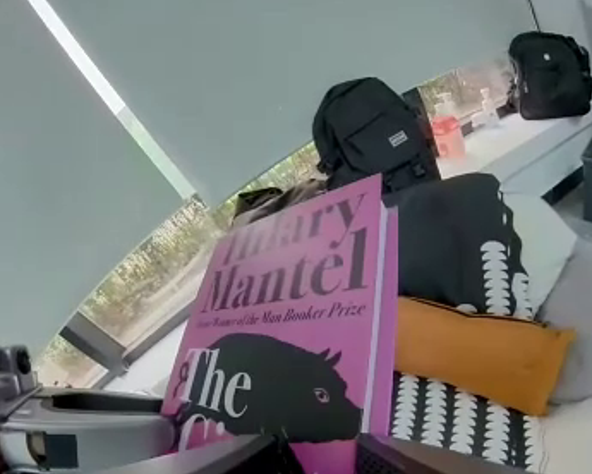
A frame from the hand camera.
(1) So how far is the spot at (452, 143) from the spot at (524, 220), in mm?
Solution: Around 531 mm, point to point.
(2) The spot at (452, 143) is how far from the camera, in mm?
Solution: 813 mm or so.
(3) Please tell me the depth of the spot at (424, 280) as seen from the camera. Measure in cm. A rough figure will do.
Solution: That's 49 cm.
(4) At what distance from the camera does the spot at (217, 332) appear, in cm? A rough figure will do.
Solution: About 14 cm.
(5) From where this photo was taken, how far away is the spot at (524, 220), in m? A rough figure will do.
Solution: The depth is 0.38 m.
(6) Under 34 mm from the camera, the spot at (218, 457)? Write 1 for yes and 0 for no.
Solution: 0
